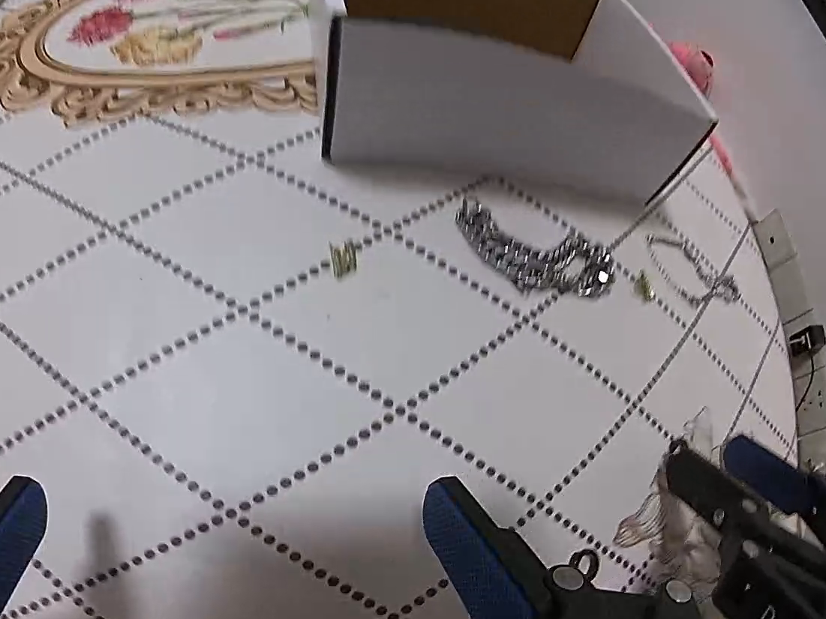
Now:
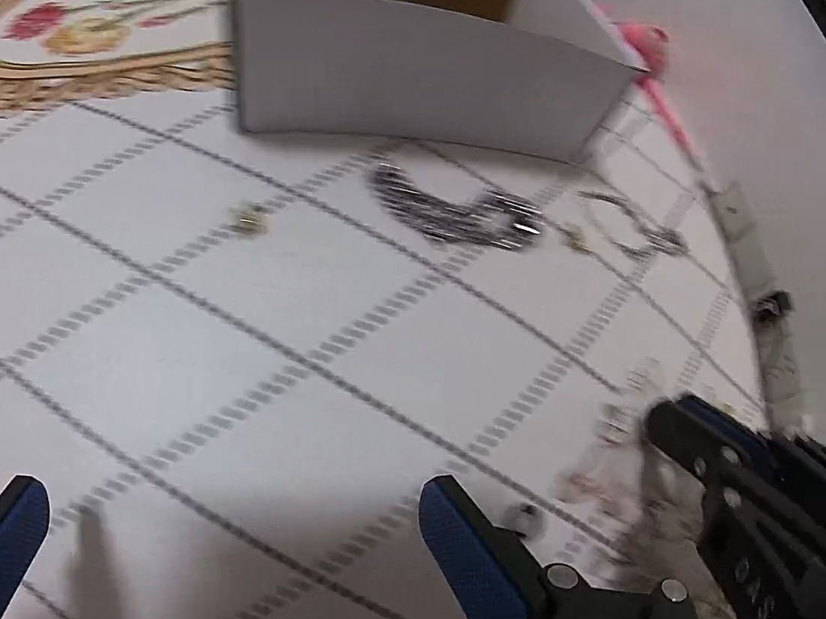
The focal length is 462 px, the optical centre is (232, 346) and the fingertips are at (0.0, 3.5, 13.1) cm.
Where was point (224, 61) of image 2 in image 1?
[307, 82]
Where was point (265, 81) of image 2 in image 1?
[356, 112]
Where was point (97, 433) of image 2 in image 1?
[179, 469]
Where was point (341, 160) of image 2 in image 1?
[427, 197]
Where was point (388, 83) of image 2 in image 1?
[481, 123]
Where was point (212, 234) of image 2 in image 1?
[299, 268]
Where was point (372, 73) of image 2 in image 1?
[466, 113]
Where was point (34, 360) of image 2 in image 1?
[110, 389]
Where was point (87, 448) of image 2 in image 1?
[167, 482]
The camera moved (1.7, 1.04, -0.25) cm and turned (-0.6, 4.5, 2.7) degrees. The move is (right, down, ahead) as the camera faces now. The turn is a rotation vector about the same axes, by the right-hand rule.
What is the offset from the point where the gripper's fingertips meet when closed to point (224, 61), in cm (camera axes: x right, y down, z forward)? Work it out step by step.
In image 1: (307, 82)
Lens distortion: too large to triangulate
Depth by eye ≈ 19.5 cm
Right of the camera ≈ -0.4 cm
Down from the camera ≈ -14.0 cm
Offset = (right, down, depth) - fingertips = (-0.4, -14.0, 19.5) - (0.0, 3.5, 13.1) = (-0.4, -17.5, 6.4) cm
Between the fingers? no
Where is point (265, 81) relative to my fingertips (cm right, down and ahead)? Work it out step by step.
In image 1: (356, 112)
Lens distortion: too large to triangulate
Depth by eye ≈ 15.1 cm
Right of the camera ≈ 1.2 cm
Down from the camera ≈ -9.9 cm
Offset = (right, down, depth) - fingertips = (1.2, -9.9, 15.1) - (0.0, 3.5, 13.1) = (1.2, -13.4, 2.0) cm
Between the fingers? no
